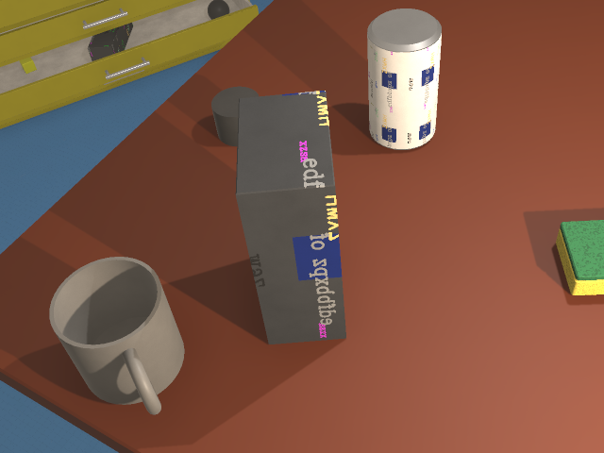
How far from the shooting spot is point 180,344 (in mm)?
564

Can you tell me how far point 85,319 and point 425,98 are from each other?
0.36 metres

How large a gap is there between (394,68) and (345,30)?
0.802ft

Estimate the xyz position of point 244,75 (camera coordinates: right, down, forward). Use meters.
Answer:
(-0.065, -0.171, 0.816)

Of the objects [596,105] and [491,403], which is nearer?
[491,403]

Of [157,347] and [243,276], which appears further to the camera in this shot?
[243,276]

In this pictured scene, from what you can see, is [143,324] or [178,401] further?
[178,401]

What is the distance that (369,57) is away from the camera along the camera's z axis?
2.147 ft

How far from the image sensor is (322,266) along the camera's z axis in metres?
0.50

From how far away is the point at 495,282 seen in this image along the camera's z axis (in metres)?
0.59

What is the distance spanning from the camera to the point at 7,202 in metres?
1.90

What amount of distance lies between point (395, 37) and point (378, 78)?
42 millimetres

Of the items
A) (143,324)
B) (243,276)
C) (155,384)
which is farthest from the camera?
(243,276)

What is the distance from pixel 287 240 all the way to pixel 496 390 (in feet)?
0.64

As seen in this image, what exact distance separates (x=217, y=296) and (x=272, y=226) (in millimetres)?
162

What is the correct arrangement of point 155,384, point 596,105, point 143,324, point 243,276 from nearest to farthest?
point 143,324
point 155,384
point 243,276
point 596,105

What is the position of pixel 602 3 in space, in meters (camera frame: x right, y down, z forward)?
(0.356, -0.264, 0.851)

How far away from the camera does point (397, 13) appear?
65.4 centimetres

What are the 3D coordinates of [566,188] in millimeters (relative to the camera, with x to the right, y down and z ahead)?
(242, -35, 658)

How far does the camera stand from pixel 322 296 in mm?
528

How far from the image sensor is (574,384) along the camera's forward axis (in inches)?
20.75

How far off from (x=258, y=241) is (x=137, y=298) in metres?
0.15

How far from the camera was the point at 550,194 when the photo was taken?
65.4 centimetres
